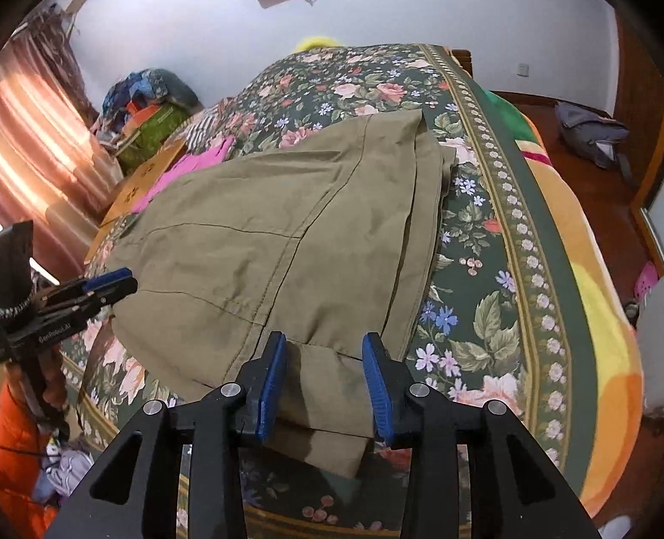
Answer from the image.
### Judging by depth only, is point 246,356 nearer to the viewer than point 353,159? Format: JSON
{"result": true}

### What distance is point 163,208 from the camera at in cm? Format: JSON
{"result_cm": 22.9}

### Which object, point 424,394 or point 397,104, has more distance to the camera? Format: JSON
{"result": "point 397,104"}

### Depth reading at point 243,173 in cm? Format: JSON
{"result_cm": 23.2}

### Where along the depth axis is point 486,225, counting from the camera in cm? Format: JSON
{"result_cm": 19.8}

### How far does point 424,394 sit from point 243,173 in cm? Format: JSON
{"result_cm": 23.6}

